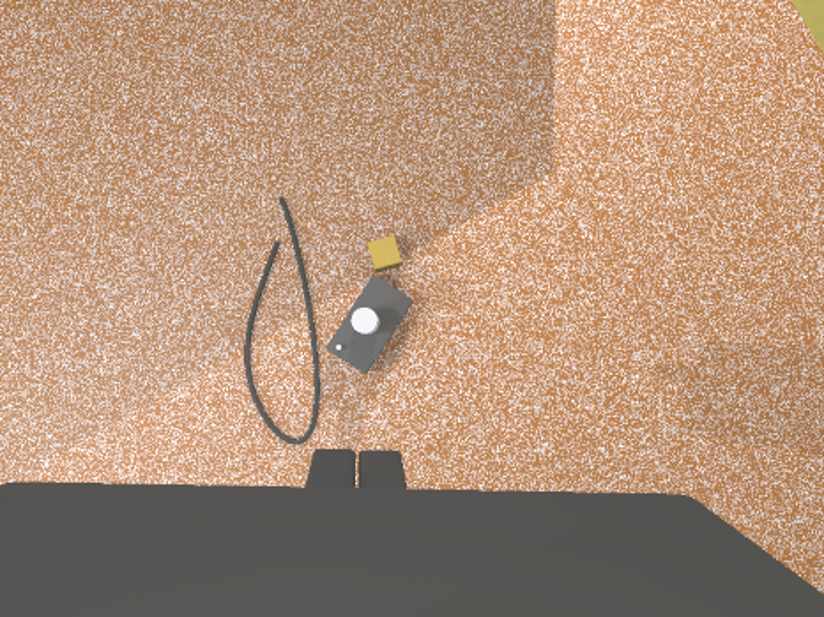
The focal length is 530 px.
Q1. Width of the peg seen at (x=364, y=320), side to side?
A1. About 2.4 centimeters

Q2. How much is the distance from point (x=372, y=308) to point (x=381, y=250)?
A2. About 6.1 centimeters

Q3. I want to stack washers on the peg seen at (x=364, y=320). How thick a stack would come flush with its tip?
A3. About 4.3 centimeters

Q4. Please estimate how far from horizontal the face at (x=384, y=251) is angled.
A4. About 0 degrees

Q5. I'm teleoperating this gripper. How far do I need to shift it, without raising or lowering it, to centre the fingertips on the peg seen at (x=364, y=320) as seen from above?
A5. About 6.1 centimeters

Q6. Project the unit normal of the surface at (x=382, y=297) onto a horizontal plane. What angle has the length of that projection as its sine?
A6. About 0 degrees

